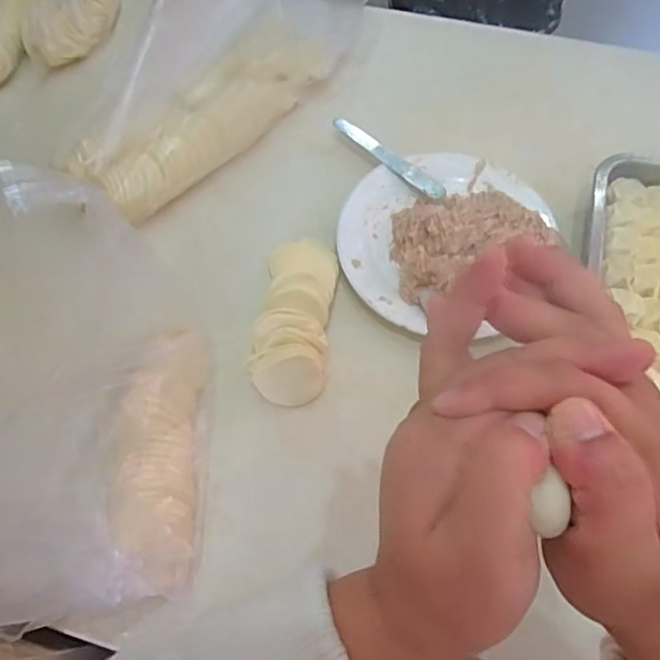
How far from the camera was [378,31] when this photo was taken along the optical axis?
75.0cm

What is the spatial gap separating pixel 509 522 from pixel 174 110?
0.574 meters

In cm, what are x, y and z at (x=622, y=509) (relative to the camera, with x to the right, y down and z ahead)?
(8.8, 5.4, 18.2)

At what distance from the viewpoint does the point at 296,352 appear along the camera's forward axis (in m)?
0.534

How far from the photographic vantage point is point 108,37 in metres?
0.759

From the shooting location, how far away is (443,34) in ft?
2.521

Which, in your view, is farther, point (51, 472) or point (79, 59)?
point (79, 59)

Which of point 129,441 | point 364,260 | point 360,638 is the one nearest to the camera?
point 360,638

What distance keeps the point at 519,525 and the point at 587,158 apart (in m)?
0.618

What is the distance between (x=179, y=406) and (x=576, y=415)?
1.275 feet

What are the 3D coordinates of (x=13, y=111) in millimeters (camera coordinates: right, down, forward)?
(-394, -271, 691)

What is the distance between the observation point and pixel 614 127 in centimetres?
72.1

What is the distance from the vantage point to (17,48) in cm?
71.0

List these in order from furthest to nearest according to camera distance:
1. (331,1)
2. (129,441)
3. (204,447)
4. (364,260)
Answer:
(331,1) → (364,260) → (204,447) → (129,441)

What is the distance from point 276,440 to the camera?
537mm

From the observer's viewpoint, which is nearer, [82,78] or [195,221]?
[195,221]

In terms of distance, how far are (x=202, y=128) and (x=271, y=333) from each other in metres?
0.260

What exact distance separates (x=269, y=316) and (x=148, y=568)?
9.12 inches

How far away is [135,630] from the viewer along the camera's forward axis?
46.2 centimetres

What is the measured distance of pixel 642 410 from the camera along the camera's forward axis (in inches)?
7.85

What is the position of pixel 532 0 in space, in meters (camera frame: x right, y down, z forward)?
(0.359, -0.590, 1.054)

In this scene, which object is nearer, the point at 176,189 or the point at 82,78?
the point at 176,189

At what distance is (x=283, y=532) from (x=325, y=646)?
0.302 metres
